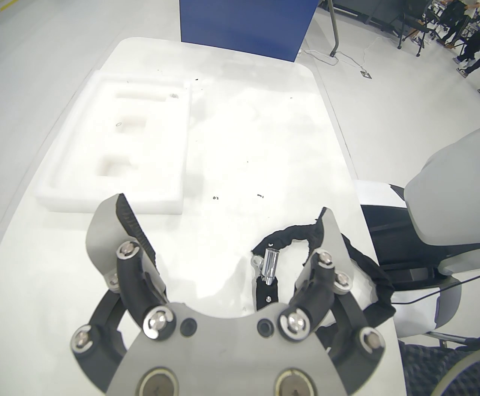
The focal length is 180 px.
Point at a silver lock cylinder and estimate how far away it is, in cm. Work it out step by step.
Location: (270, 262)
Edges: (266, 283), (273, 248)
Apparent size = √((273 - 266)² + (283 - 248)²) = 36 px
Physical size ≈ 4.8 cm
Depth = focal length × physical size / apparent size = 180 × 4.8 / 36 = 24.0 cm
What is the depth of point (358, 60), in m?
2.188
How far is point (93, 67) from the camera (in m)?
1.305
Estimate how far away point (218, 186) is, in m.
0.320
